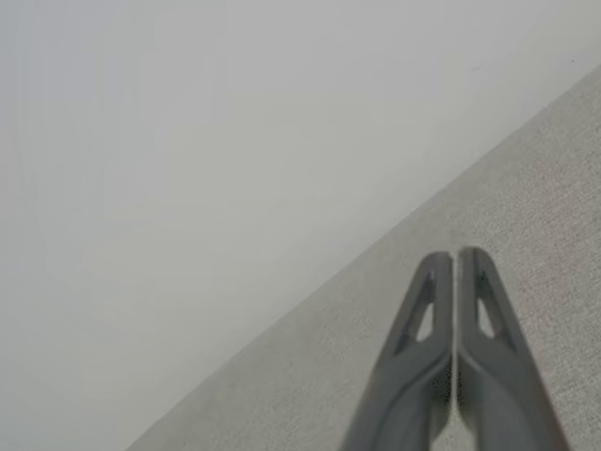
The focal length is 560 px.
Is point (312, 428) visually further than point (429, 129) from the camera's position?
No

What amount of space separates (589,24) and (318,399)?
1.446ft

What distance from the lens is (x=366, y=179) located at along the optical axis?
0.593 meters

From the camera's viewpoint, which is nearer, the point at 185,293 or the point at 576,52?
the point at 576,52

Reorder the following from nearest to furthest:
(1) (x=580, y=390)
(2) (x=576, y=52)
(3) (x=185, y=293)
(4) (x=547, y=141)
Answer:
(1) (x=580, y=390)
(4) (x=547, y=141)
(2) (x=576, y=52)
(3) (x=185, y=293)

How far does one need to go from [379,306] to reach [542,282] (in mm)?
149

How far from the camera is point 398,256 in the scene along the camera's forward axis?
1.423ft

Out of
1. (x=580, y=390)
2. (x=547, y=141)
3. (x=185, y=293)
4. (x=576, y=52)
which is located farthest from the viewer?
(x=185, y=293)

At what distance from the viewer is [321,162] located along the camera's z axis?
23.41 inches

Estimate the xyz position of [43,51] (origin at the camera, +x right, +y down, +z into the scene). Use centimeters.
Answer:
(-23.3, -16.2, 56.4)

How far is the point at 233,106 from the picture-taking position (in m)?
0.582

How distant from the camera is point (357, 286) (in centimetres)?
46.1

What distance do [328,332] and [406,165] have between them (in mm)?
215

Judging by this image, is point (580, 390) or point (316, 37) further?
point (316, 37)

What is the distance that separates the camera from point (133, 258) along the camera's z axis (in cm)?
66.1

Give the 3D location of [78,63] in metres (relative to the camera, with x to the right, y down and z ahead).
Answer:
(-0.204, -0.152, 0.568)

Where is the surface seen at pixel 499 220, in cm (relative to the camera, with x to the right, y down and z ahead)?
(12.6, -0.1, 34.2)

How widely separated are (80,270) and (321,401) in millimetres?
389

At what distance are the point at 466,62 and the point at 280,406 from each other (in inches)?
14.29

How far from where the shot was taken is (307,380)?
16.67 inches

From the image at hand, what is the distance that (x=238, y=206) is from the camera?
2.025ft

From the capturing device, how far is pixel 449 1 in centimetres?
51.7

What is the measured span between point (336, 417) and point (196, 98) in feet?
1.149
